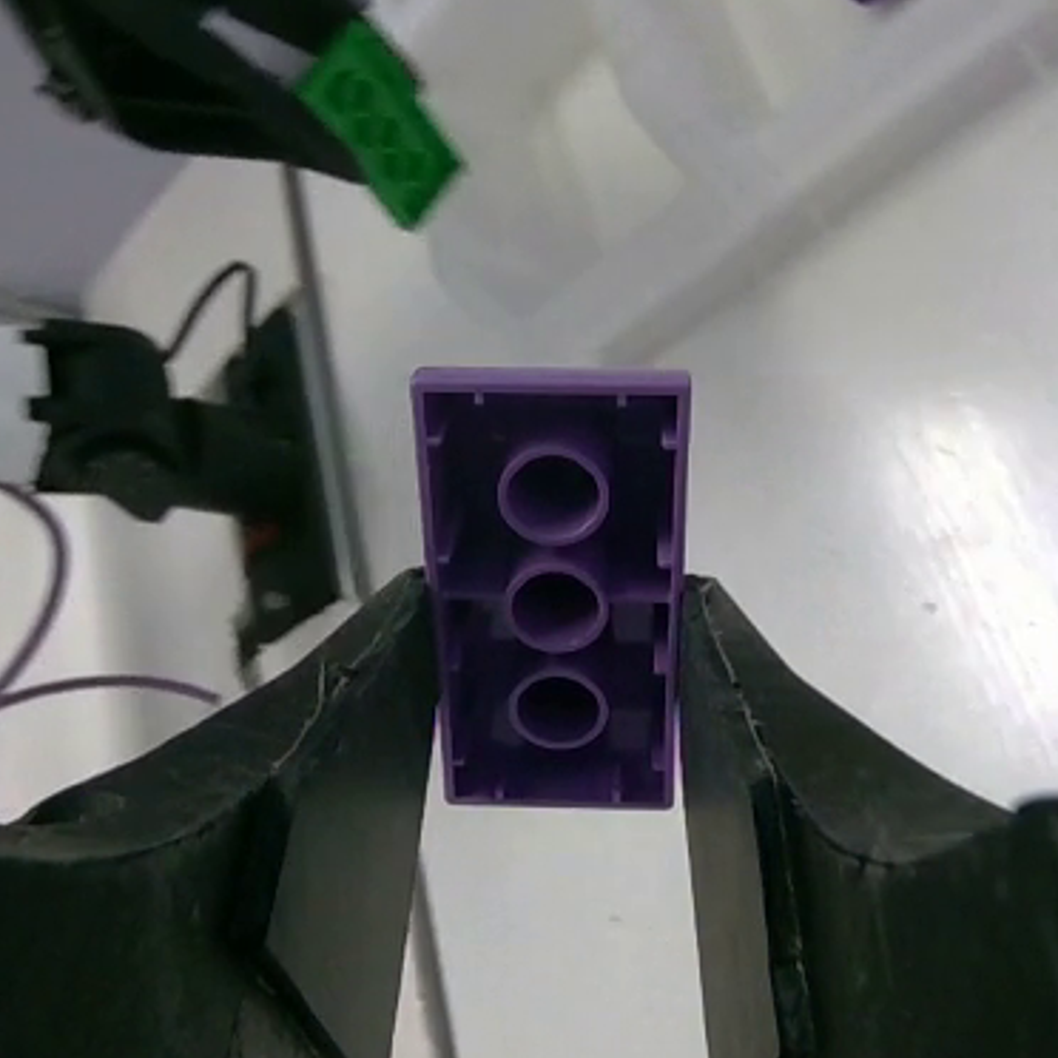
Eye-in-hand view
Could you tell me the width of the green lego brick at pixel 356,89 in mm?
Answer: 26
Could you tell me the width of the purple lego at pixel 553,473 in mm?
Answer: 30
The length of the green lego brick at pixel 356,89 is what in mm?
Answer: 58
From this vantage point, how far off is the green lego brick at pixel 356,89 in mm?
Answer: 345
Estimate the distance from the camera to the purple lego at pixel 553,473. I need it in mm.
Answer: 134
